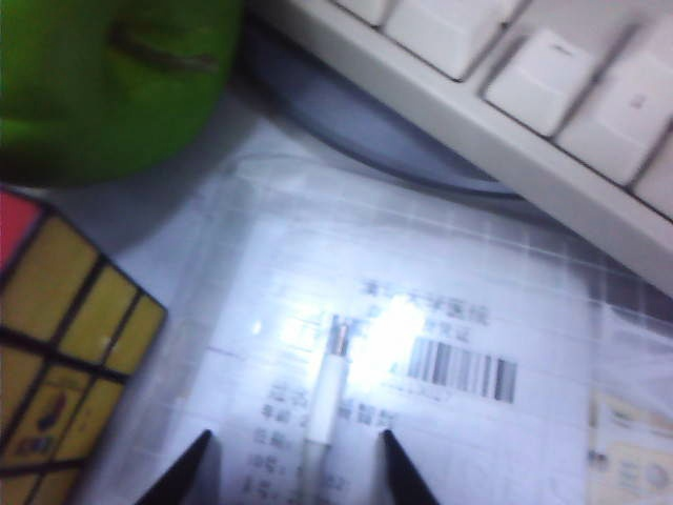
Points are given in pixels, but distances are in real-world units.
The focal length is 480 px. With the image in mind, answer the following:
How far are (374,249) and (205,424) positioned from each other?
0.189 ft

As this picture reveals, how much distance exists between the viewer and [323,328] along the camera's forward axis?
0.115 metres

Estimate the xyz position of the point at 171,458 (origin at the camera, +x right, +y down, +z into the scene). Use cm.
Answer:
(-3.7, 4.5, 10.5)

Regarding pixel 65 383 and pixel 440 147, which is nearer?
pixel 65 383

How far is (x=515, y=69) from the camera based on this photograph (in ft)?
0.362

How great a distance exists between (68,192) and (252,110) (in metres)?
0.056

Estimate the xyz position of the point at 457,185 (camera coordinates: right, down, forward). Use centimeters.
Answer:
(3.1, -1.8, 13.0)

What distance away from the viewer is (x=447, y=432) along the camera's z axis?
106 millimetres

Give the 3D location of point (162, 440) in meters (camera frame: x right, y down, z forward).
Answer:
(-0.040, 0.042, 0.107)

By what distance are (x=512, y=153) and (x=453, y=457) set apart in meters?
0.069

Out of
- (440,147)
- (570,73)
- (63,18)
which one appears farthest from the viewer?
(440,147)

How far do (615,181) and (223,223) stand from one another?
9.5 cm

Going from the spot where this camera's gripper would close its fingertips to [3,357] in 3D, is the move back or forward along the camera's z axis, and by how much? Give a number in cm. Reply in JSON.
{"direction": "back", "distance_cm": 2.6}

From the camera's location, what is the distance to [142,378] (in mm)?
113

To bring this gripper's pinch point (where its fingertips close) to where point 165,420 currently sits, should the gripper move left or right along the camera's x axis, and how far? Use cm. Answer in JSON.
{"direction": "left", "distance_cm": 3.1}

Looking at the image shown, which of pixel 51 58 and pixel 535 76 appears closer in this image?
pixel 51 58

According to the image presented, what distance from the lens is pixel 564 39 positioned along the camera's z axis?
0.113 metres

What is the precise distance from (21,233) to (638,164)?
0.382ft

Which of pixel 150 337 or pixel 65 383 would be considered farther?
pixel 150 337

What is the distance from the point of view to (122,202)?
0.431 ft

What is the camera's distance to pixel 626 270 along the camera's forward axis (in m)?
0.123

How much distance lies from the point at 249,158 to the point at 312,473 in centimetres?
8.4

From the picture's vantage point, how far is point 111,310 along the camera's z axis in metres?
0.095

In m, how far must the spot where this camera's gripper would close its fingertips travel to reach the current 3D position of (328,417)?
0.013

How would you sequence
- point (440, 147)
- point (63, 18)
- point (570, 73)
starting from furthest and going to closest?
point (440, 147) > point (570, 73) > point (63, 18)

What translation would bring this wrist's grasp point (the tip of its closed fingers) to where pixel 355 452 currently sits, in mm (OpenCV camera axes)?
(12, 7, 9)

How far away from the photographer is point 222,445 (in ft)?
0.344
